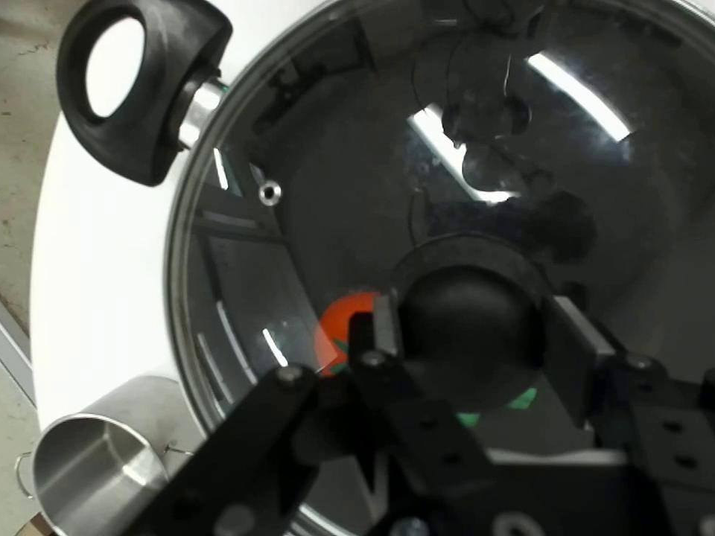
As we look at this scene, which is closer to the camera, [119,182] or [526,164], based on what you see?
[526,164]

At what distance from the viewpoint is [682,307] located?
20.3cm

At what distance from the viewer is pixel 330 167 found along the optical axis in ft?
0.709

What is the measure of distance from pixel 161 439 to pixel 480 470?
0.916 feet

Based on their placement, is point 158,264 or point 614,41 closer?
point 614,41

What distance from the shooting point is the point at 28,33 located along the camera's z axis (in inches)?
45.28

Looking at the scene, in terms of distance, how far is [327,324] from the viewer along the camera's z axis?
0.741ft

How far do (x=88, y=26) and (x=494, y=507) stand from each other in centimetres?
22.9

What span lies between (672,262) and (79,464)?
0.372 meters

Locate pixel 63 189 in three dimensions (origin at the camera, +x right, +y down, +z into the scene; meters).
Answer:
(-0.197, -0.053, 0.370)

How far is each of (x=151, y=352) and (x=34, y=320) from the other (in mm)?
94

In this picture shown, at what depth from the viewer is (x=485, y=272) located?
164mm

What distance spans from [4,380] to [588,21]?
1519 millimetres

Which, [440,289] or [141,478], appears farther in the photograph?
[141,478]

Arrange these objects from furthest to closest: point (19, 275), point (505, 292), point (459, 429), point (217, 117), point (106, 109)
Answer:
point (19, 275) → point (106, 109) → point (217, 117) → point (505, 292) → point (459, 429)

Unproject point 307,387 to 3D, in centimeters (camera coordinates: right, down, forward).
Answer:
(-1.0, 2.5, 11.5)

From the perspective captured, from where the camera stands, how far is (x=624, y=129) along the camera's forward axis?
0.198 meters

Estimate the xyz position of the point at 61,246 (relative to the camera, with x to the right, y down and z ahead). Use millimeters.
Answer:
(-203, -15, 380)

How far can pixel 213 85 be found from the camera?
21.7 cm

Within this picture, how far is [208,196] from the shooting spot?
0.221 meters

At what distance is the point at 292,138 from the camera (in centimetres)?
21.5

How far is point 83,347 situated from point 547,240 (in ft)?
1.088

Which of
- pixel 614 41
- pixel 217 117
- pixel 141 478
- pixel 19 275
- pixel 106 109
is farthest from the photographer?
pixel 19 275
